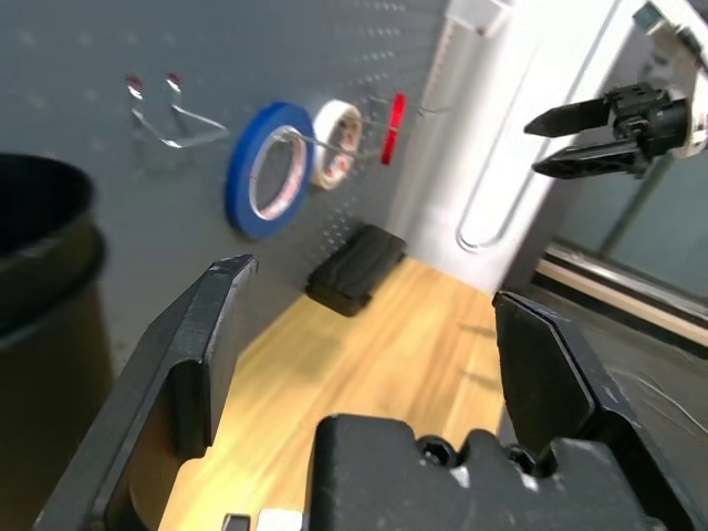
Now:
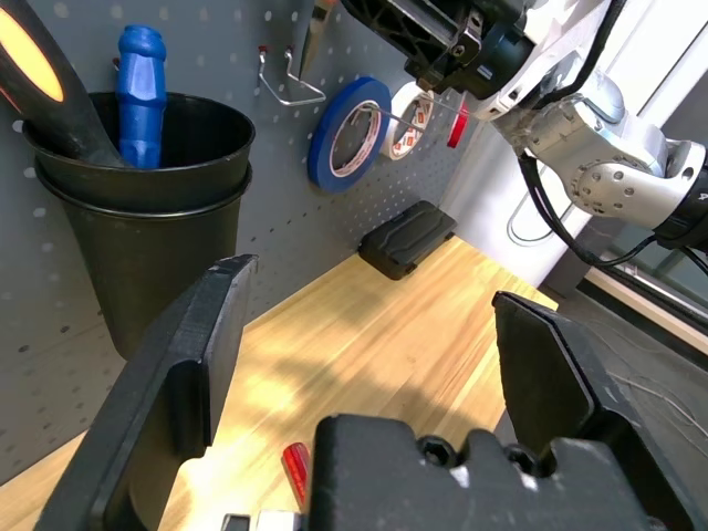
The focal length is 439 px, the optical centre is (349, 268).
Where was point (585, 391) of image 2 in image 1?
on the gripper
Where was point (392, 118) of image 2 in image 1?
[317, 145]
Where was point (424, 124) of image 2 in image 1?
[355, 146]
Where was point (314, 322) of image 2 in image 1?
[268, 383]
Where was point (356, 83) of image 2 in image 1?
[268, 110]
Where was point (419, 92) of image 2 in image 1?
[344, 110]
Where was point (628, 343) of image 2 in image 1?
[589, 328]
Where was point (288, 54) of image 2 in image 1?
[171, 84]
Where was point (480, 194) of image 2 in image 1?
[424, 207]
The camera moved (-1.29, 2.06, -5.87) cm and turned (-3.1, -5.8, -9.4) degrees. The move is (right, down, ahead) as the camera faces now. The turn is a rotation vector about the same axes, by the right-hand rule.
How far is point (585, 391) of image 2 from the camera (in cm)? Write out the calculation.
In image 1: it moves with the camera, so can't triangulate
Depth ~ 8.3 cm
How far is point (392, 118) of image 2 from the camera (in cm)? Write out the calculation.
In image 1: (317, 145)
Lens distortion: small
With the camera's turn undone = (317, 145) rotated by (3.1, 5.8, 9.4) degrees = (384, 119)
Shift in x = 384 - 392 = -8 px, too small to triangulate
Depth ~ 46.0 cm
